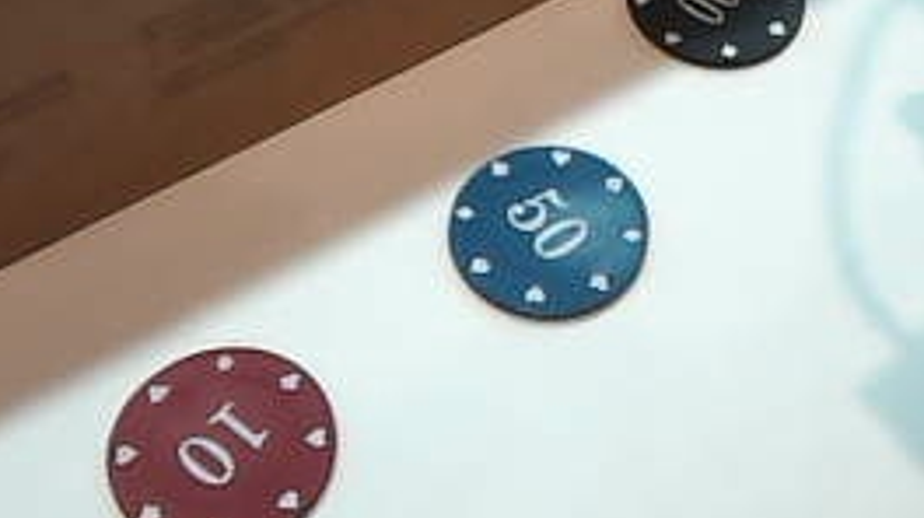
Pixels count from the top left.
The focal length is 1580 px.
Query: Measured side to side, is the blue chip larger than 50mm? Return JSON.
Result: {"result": false}
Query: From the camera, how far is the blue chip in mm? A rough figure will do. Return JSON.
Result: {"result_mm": 304}
